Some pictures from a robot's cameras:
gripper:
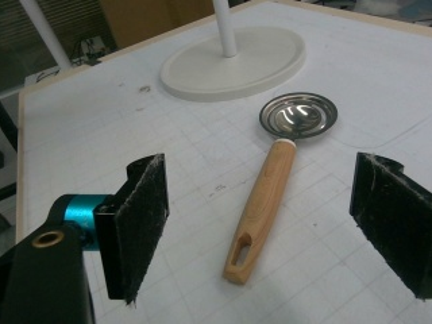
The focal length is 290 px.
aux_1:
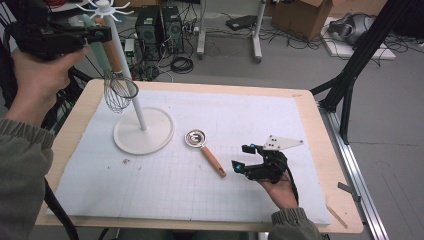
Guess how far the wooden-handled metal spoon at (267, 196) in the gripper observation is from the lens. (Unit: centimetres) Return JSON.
{"answer_cm": 20.4}
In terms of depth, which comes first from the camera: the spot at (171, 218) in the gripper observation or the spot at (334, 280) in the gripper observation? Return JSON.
{"answer": "spot at (334, 280) in the gripper observation"}
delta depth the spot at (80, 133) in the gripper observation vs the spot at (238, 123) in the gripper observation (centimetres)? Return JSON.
{"answer_cm": 6.1}
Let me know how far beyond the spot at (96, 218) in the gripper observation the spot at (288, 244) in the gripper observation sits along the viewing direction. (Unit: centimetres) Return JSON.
{"answer_cm": 12.2}
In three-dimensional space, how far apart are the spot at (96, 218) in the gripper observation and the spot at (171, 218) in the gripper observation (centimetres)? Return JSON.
{"answer_cm": 16.5}
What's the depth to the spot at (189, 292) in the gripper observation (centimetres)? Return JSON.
{"answer_cm": 18.5}
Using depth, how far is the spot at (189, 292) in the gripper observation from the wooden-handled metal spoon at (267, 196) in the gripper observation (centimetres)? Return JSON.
{"answer_cm": 8.1}
